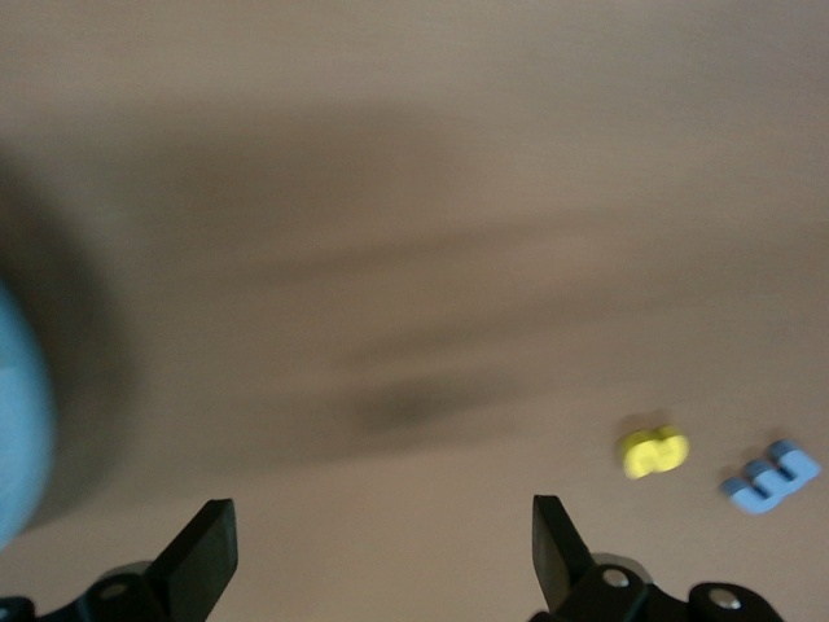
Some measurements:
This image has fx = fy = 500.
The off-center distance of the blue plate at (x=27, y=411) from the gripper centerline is 0.126 metres left.
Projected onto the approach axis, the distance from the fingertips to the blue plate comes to 0.011 metres.
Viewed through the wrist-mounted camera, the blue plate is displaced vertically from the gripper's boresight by 0.028 metres up.
